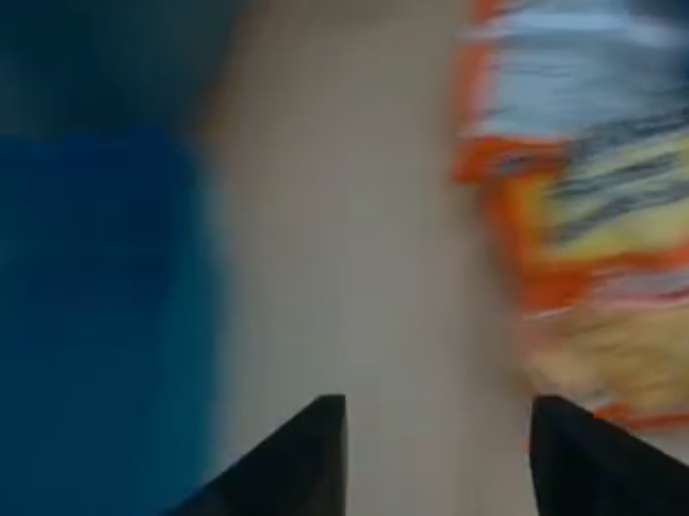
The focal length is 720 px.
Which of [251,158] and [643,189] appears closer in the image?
[643,189]

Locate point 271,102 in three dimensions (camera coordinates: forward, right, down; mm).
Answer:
(327, -32, -68)

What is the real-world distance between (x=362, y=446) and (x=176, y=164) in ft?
0.379

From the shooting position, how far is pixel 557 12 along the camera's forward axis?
0.953ft

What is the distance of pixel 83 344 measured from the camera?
278 millimetres

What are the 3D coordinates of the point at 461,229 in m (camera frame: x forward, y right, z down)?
(0.287, 0.047, -0.011)

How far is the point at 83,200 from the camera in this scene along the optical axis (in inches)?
10.51

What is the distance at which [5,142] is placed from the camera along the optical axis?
248mm

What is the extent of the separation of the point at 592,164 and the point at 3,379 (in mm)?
225

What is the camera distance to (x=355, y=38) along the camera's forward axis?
1.114ft

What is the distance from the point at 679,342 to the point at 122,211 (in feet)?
0.647

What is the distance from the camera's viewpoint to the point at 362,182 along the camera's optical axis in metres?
0.302

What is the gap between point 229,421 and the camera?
0.853 feet

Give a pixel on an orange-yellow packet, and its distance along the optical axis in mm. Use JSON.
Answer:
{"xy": [672, 269], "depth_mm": 214}

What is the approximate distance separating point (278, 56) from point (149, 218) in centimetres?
10.9

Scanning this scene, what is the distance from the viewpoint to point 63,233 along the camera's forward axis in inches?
11.22

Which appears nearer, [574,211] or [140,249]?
[574,211]

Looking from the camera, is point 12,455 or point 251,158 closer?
point 12,455
